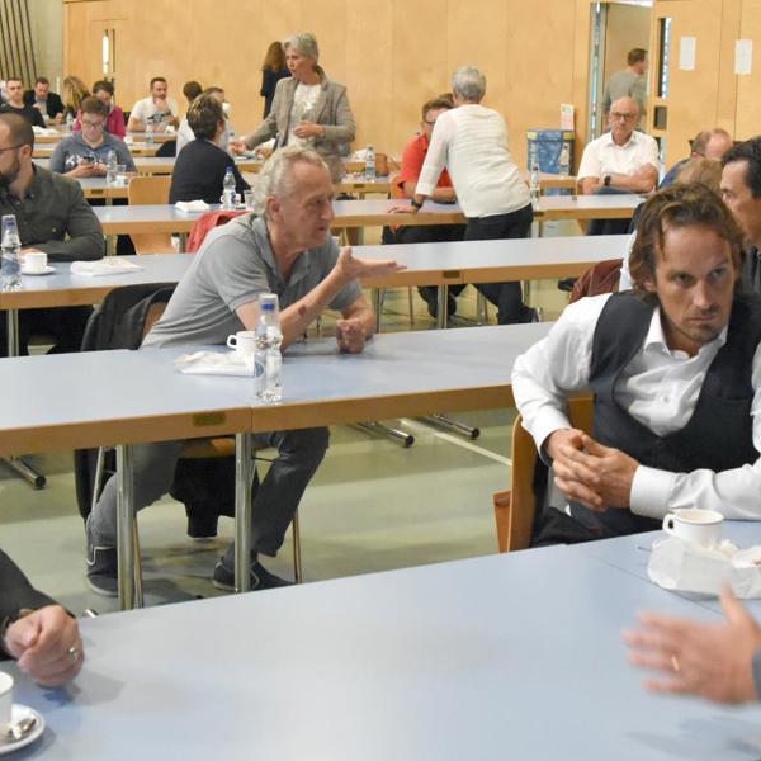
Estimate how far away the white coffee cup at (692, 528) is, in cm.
234.0
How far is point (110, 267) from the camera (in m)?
5.60
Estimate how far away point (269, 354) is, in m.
3.49
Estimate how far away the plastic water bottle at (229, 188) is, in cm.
761.7
